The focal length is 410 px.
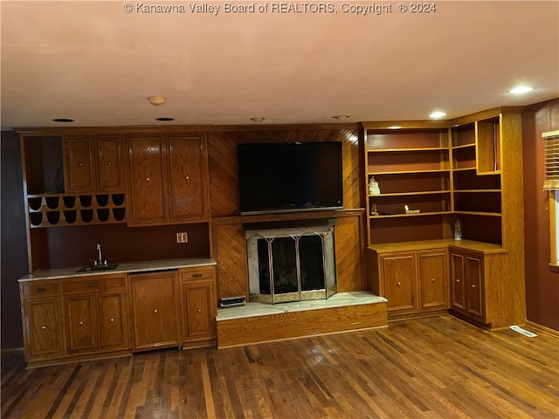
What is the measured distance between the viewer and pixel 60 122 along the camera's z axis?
3.92m

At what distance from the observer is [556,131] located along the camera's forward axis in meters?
3.94

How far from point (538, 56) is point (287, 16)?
5.49 feet

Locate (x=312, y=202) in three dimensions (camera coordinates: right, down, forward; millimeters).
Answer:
(387, -88, 4871)

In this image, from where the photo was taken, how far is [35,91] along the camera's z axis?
2.69 meters

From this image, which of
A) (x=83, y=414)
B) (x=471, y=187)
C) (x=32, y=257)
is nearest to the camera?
(x=83, y=414)

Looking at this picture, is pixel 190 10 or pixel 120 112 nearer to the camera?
pixel 190 10

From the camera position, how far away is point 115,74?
2.39m

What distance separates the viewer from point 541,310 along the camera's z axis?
4309mm

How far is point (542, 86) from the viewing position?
10.9 feet

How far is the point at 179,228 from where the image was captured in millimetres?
4777

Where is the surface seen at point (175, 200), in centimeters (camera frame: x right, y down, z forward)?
(-113, -10, 450)

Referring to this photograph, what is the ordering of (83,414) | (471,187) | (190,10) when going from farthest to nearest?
(471,187) > (83,414) > (190,10)

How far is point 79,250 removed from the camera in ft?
15.0

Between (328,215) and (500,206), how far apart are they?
1.88 metres

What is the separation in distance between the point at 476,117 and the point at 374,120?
1.13 metres

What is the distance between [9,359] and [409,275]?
4.42 m

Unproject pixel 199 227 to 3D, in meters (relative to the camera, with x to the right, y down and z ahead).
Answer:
(-0.93, 0.21, 4.83)

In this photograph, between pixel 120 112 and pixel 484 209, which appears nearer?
pixel 120 112

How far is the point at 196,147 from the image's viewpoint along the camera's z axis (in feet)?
14.9

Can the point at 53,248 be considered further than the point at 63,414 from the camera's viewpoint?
Yes

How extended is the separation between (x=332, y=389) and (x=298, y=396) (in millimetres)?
290

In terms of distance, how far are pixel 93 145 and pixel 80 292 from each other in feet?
4.97
